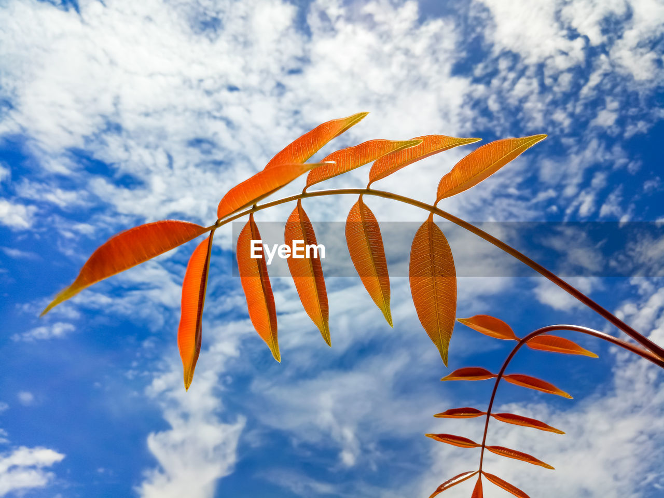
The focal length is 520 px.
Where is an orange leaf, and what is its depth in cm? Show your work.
Location: (128, 253)
Opposite edges: (40, 315), (199, 225)
Span in the image = √((199 - 40)² + (315 - 225)²) = 183 px
True span ≈ 7.0 cm
Distance from the camera = focal length × true span / span in the image = 520 × 7.0 / 183 = 19.9 cm
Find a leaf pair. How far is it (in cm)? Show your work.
Location: (533, 343)
Opposite edges: (458, 319), (596, 356)
Span in the image = √((596 - 458)² + (356 - 319)²) = 143 px
True span ≈ 9.0 cm
Distance from the camera = focal length × true span / span in the image = 520 × 9.0 / 143 = 32.7 cm
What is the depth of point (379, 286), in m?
0.278
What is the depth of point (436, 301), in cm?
27.2
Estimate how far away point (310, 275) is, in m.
0.271
